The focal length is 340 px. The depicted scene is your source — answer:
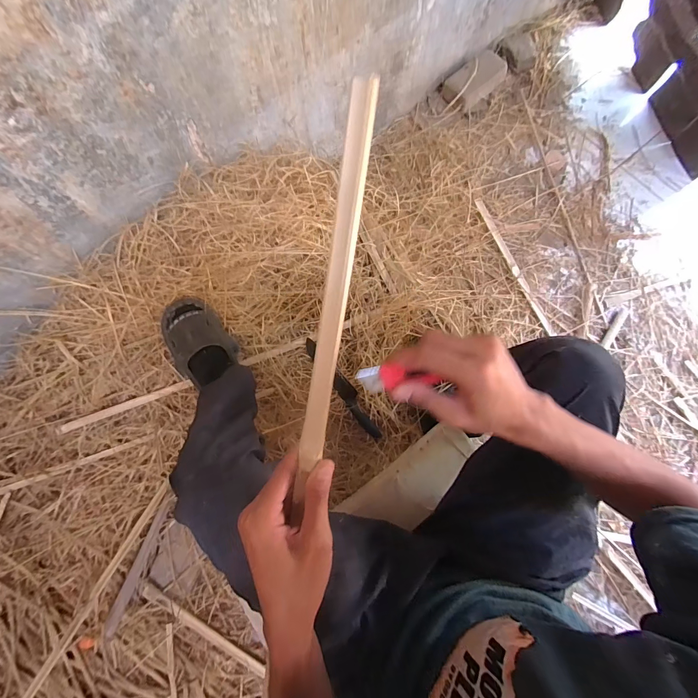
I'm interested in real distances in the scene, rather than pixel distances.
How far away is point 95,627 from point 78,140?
3.388 ft

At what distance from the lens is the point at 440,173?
1.066 metres

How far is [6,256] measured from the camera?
2.209 feet

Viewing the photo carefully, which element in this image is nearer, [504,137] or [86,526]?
[86,526]

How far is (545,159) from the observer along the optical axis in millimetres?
1094

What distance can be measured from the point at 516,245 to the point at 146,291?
40.02 inches

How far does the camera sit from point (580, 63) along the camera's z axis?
3.829 ft

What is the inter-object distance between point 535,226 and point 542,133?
1.115ft

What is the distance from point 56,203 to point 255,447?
0.641m

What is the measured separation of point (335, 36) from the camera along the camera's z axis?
30.41 inches

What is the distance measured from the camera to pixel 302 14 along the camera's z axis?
689 millimetres

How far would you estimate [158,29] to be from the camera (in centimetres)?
56.3

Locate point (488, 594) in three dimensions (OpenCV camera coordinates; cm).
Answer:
(18.6, 32.7, 45.6)

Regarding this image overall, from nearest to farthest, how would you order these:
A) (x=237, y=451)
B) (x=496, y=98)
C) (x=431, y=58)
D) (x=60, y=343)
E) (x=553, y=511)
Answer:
(x=237, y=451), (x=553, y=511), (x=60, y=343), (x=431, y=58), (x=496, y=98)

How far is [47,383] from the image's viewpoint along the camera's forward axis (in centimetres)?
82.5

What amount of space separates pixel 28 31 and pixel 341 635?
0.903 m

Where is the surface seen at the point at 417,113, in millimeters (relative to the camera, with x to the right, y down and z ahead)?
(227, -780, 1138)

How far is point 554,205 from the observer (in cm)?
105.8

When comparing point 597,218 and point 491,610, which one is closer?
point 491,610

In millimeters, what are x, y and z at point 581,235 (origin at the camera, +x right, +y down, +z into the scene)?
(703, -344, 1036)

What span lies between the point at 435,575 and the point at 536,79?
1.479 m

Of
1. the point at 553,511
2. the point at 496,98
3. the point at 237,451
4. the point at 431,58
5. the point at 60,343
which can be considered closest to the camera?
the point at 237,451

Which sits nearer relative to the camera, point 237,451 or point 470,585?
point 237,451
